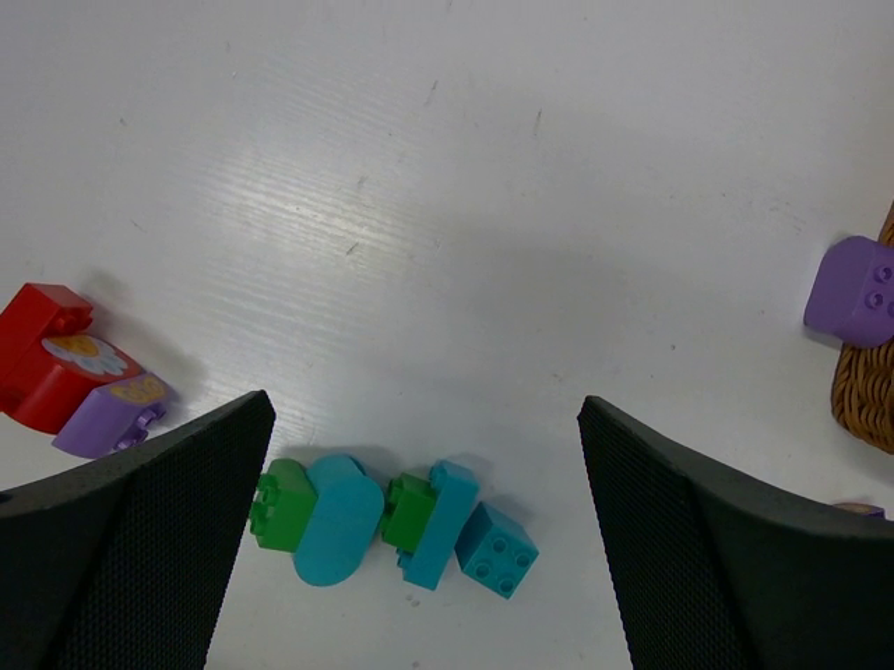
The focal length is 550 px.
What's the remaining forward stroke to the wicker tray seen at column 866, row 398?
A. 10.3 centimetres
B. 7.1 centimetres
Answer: A.
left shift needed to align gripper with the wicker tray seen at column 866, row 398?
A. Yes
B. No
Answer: B.
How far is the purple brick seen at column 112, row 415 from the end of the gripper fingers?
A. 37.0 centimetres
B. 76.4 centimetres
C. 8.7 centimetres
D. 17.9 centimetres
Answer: D.
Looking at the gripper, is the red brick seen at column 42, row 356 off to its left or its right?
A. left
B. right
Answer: A.
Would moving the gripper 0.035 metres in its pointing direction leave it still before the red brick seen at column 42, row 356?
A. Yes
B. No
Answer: A.
